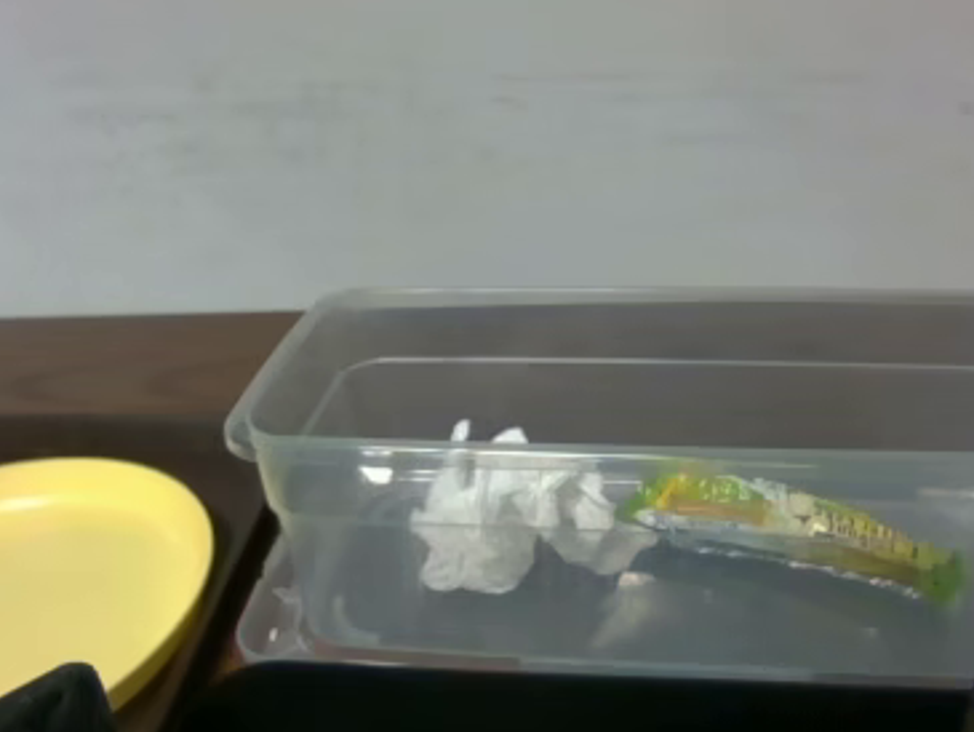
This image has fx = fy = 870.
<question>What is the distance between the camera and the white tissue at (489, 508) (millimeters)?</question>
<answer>286mm</answer>
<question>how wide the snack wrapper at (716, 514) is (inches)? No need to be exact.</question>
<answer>1in</answer>
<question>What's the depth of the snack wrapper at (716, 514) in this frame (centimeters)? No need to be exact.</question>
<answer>28cm</answer>
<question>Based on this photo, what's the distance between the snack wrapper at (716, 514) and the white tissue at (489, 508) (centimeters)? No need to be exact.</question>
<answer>7cm</answer>
